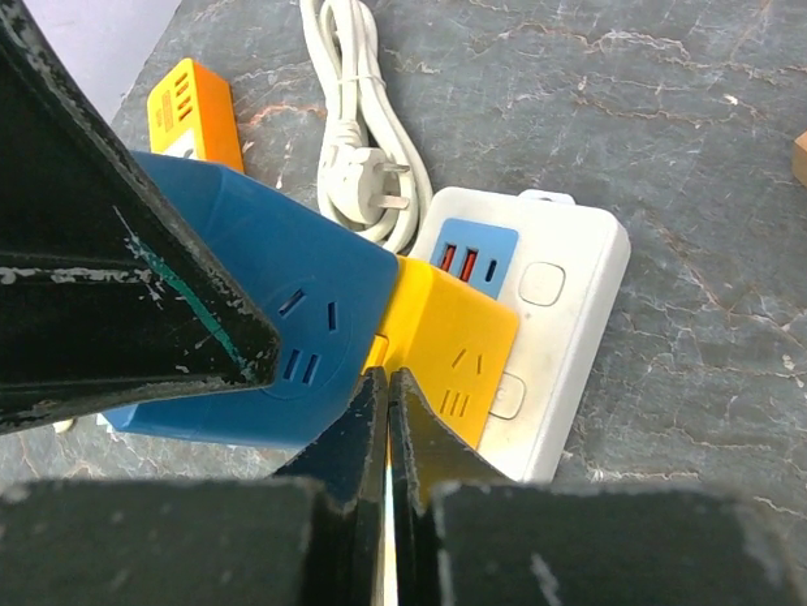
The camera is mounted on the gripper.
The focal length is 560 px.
Q1. So that the arms' paths don't cross, which object should the left-hand arm in the image handle, the orange socket block at column 190, row 114 or the white power strip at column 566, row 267?
A1. the orange socket block

Q2. Should an alarm that triggers when the white power strip is right of the gripper in the camera view stay silent?
A2. no

Q3. Seen from the wrist camera, if a straight sideways move brings the gripper against the orange socket block at column 190, row 114, which side of the orange socket block at column 190, row 114, right or left, stays untouched?
A3. left

